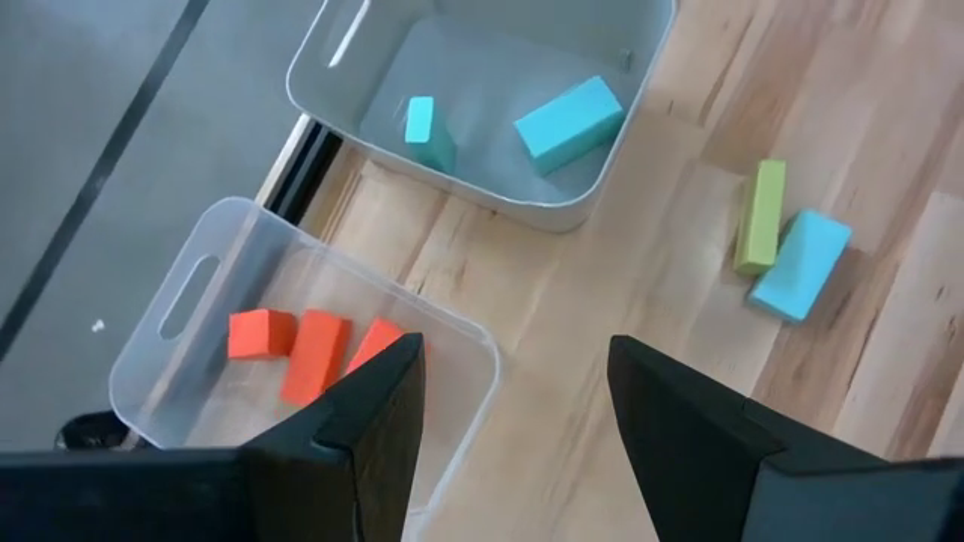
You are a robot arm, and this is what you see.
1. Tell me the horizontal and vertical moves to align the end effector with the light blue bar block @ 430,142. I need it in cm. No need to be exact. Don't use digits.
Left by four centimetres, then up by three centimetres.
2. Is the red-orange block @ 262,328 on the gripper's right or left side?
Left.
3. distance from fingertips to the yellow-green block @ 758,238, in cm? No need to be exact. Don't use digits.
Twenty-two centimetres.
4. If the end effector travels 14 centimetres straight along where it's pointed, does it stop short of the red-orange block @ 262,328? True or false?
True.
5. Can you tell how far the light blue bar block @ 430,142 is from the camera, in cm? No need to be exact. Don't use digits.
Twenty-nine centimetres.
